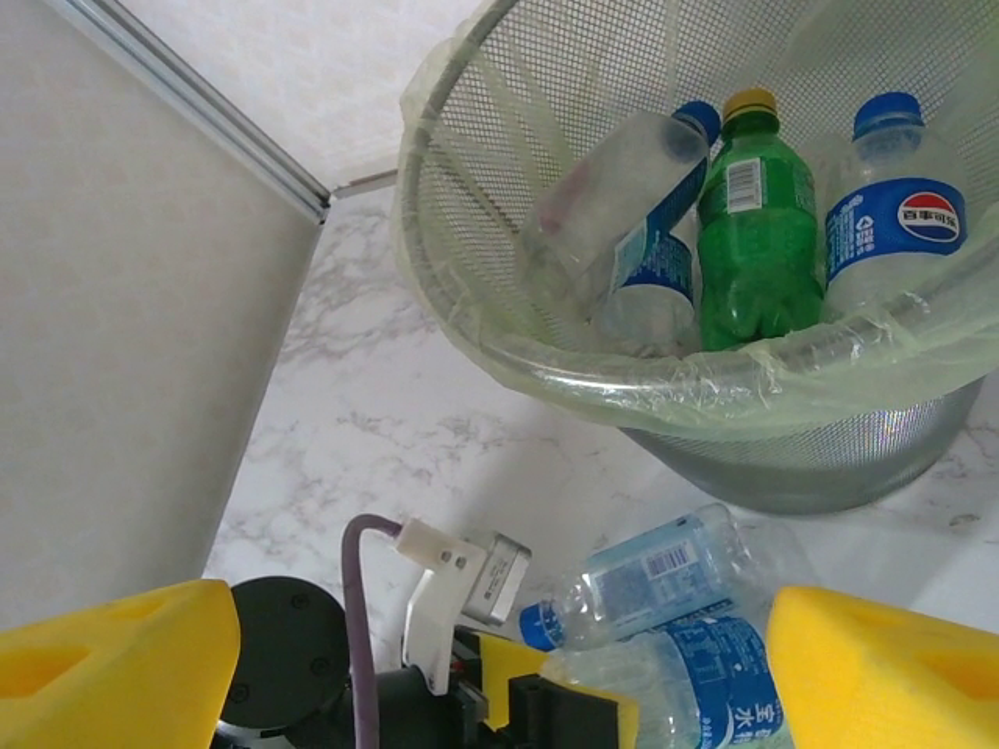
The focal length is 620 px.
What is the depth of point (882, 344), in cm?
15.2
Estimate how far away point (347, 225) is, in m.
0.817
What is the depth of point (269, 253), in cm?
86.4
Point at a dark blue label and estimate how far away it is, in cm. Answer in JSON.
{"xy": [711, 687], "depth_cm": 32.4}
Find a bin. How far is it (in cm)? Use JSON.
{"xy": [469, 312], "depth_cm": 22.9}
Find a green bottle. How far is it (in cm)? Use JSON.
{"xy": [757, 219], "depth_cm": 31.1}
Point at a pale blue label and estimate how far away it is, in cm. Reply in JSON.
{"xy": [656, 570], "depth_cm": 37.7}
